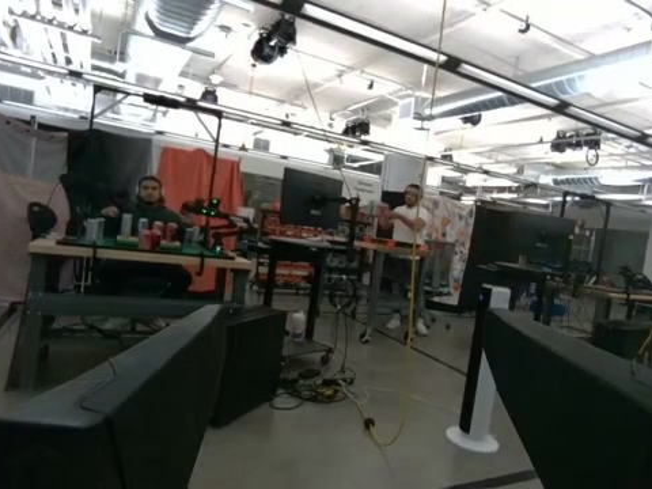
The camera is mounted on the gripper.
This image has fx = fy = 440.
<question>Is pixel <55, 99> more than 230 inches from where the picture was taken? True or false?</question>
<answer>false</answer>
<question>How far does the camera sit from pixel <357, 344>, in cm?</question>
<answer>I'd estimate 364.0 centimeters.</answer>
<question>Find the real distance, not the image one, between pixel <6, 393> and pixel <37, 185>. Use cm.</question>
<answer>It's about 217.1 centimeters.</answer>
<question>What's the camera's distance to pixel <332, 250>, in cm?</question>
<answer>About 311.1 centimeters from the camera.</answer>
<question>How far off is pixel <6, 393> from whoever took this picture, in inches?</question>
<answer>Roughly 84.0 inches.</answer>
